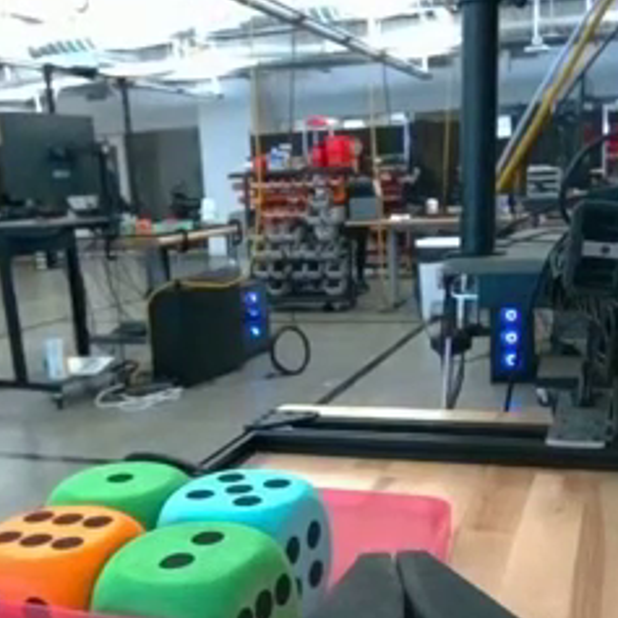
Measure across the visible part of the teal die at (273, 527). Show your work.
True size ≈ 9.3 cm
Endpoints: (196, 480), (329, 562)
Size in pixels = √((329 - 196)² + (562 - 480)²) = 156 px
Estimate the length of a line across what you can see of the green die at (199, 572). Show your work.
True size ≈ 9.1 cm
Endpoints: (111, 559), (294, 587)
Size in pixels = √((294 - 111)² + (587 - 559)²) = 185 px
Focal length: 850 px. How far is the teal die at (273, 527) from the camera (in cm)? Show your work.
Distance = focal length × true size / size in pixels = 850 × 9.3 / 156 = 50.7 cm
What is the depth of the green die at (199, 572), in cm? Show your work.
Distance = focal length × true size / size in pixels = 850 × 9.1 / 185 = 41.8 cm
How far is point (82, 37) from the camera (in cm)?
556.0
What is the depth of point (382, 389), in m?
4.144
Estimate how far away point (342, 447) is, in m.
0.812
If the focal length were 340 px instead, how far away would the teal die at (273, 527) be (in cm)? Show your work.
Distance = focal length × true size / size in pixels = 340 × 9.3 / 156 = 20.3 cm
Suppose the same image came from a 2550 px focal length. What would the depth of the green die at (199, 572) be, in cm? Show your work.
Distance = focal length × true size / size in pixels = 2550 × 9.1 / 185 = 125.4 cm
